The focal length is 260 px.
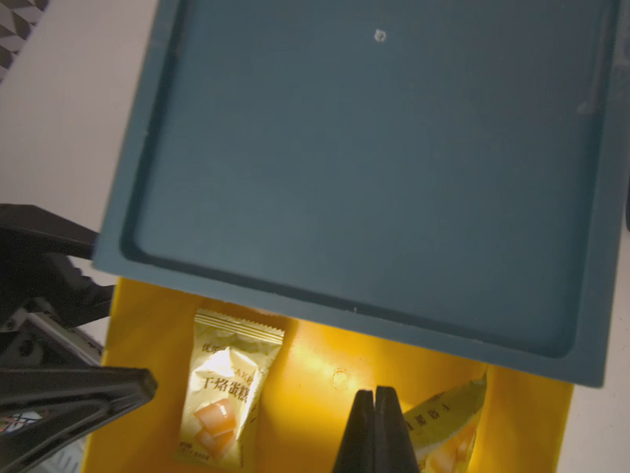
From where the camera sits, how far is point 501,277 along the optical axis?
0.08 metres

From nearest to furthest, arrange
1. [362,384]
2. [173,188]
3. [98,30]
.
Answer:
1. [173,188]
2. [362,384]
3. [98,30]

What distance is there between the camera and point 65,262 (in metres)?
0.16

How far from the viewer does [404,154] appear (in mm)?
95

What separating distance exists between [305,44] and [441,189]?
2.96 inches

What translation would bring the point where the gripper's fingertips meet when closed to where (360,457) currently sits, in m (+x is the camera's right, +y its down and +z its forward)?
(-0.007, -0.006, -0.033)

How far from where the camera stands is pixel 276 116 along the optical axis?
0.348 feet

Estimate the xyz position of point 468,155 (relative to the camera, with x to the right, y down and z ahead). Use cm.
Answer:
(5.6, -2.7, 9.1)

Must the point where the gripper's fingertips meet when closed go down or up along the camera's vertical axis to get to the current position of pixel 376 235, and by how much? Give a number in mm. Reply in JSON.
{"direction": "up", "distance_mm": 54}

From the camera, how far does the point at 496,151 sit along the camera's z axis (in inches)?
3.51

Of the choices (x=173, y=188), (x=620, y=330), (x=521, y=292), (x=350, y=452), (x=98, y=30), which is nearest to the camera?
(x=350, y=452)

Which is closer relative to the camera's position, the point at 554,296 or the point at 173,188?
the point at 554,296

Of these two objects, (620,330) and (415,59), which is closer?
(415,59)

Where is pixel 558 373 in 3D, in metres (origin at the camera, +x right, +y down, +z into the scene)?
(0.080, 0.042, 0.076)

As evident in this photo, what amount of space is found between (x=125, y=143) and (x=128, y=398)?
0.09 m

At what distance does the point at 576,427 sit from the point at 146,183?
42.0 cm

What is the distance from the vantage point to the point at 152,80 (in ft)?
0.37

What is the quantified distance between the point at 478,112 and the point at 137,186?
0.13 meters

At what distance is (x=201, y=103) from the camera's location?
11.3cm

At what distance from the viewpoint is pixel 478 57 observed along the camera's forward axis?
0.309 ft

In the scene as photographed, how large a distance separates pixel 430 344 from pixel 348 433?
37mm

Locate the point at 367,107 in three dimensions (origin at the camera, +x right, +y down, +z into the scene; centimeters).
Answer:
(2.1, -4.6, 10.0)

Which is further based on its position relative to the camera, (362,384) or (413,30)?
(362,384)

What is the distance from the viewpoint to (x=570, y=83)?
87 millimetres

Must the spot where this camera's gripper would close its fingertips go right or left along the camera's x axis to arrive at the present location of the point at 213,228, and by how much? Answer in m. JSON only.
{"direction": "left", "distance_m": 0.055}

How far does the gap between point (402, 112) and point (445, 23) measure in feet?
0.12

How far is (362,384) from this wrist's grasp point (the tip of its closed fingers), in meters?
0.09
